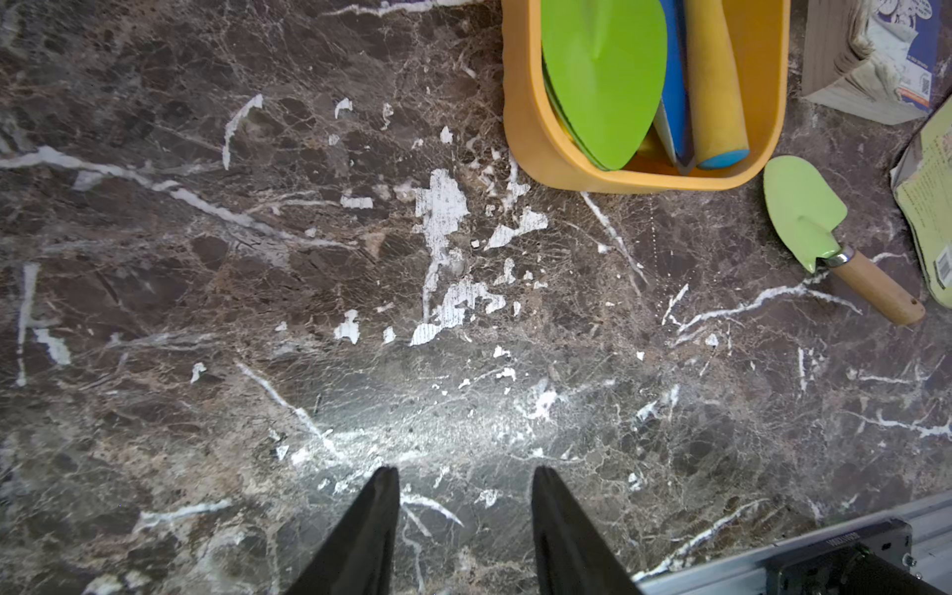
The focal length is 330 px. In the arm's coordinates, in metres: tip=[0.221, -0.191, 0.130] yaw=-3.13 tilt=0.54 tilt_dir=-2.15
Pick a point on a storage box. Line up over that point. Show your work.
Storage box: pixel (547, 153)
Spot straight below the gripper: (406, 377)
Error right in the image ≈ 0.065 m
Error up in the image ≈ 0.117 m
Image right, in the arm's axes = (cos(yaw), sin(yaw)) = (cos(-3.13), sin(-3.13)) = (-1.000, -0.012)
Image up, in the arm's axes = (-sin(yaw), cos(yaw)) = (0.012, -1.000)
Move = error right * image right + error up * image up = 0.065 * (-1.000, -0.012) + 0.117 * (0.012, -1.000) = (-0.064, -0.118) m
Target = tip + move = (0.221, -0.191) + (-0.064, -0.118) = (0.157, -0.309) m
Length of the move = sqrt((-0.064)^2 + (-0.118)^2) = 0.134 m
Lined up to begin with (within 0.02 m)? 0.134 >= 0.02, so no
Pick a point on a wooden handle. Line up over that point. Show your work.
Wooden handle: pixel (861, 273)
Spot straight below the gripper: (406, 377)
Error right in the image ≈ 0.385 m
Error up in the image ≈ 0.062 m
Image right, in the arm's axes = (cos(yaw), sin(yaw)) = (cos(-3.13), sin(-3.13)) = (-1.000, -0.012)
Image up, in the arm's axes = (-sin(yaw), cos(yaw)) = (0.012, -1.000)
Move = error right * image right + error up * image up = 0.385 * (-1.000, -0.012) + 0.062 * (0.012, -1.000) = (-0.384, -0.067) m
Target = tip + move = (0.221, -0.191) + (-0.384, -0.067) = (-0.163, -0.258) m
Length of the move = sqrt((-0.384)^2 + (-0.067)^2) = 0.390 m
Lined up to begin with (within 0.02 m)? 0.390 >= 0.02, so no
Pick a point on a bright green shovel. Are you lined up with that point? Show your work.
Bright green shovel: pixel (804, 205)
Spot straight below the gripper: (406, 377)
Error right in the image ≈ 0.349 m
Error up in the image ≈ 0.118 m
Image right, in the arm's axes = (cos(yaw), sin(yaw)) = (cos(-3.13), sin(-3.13)) = (-1.000, -0.012)
Image up, in the arm's axes = (-sin(yaw), cos(yaw)) = (0.012, -1.000)
Move = error right * image right + error up * image up = 0.349 * (-1.000, -0.012) + 0.118 * (0.012, -1.000) = (-0.348, -0.122) m
Target = tip + move = (0.221, -0.191) + (-0.348, -0.122) = (-0.127, -0.313) m
Length of the move = sqrt((-0.348)^2 + (-0.122)^2) = 0.369 m
Lined up (within 0.02 m)? 0.369 >= 0.02, so no
